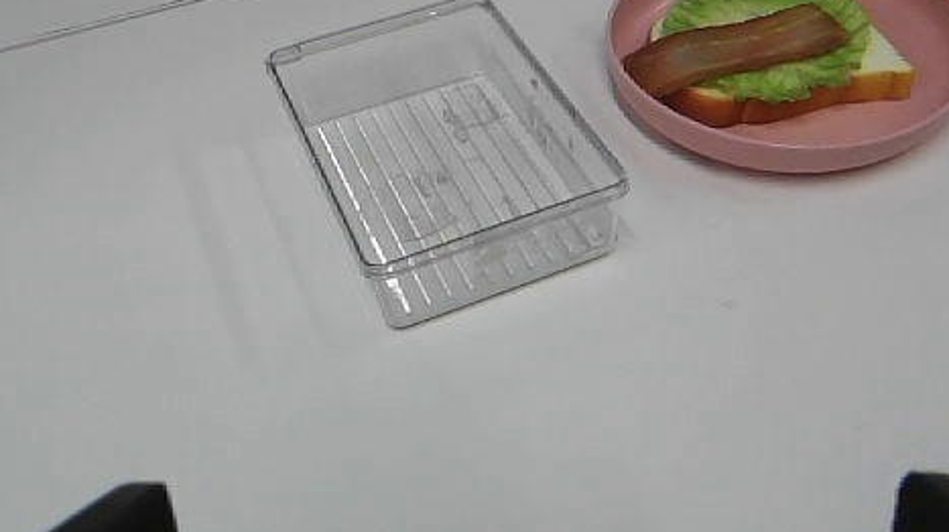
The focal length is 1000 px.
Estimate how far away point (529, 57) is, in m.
0.544
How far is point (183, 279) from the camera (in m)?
0.513
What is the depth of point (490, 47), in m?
0.590
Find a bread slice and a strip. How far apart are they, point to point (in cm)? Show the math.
Bread slice: pixel (887, 76), depth ≈ 56.2 cm
Strip: pixel (683, 59), depth ≈ 56.3 cm
Gap across the image ≈ 11.3 cm
Depth gap = 56.3 - 56.2 = 0.1 cm
Total distance = √(gap across the image² + depth gap²) = √(11.3² + 0.1²) = 11.3 cm
